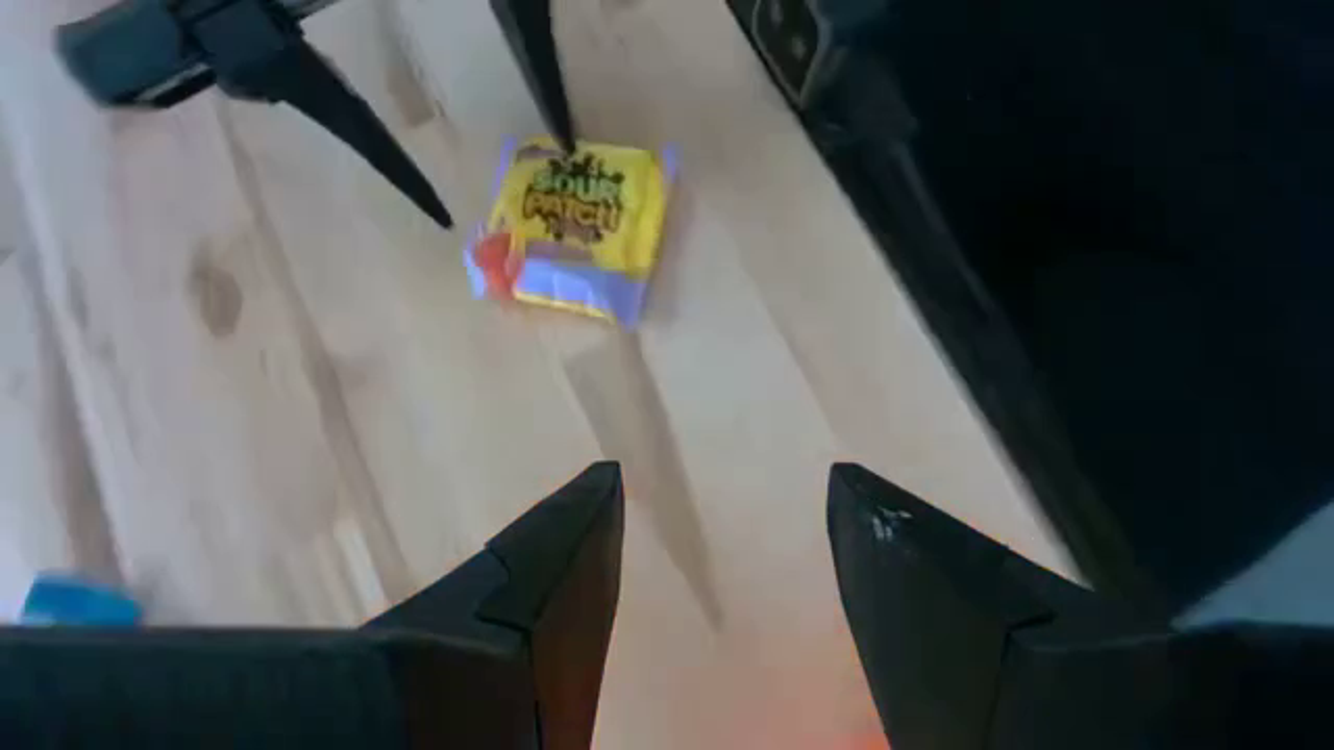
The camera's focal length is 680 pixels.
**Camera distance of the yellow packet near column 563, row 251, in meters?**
0.26m.

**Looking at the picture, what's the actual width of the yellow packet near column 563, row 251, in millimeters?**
65mm.

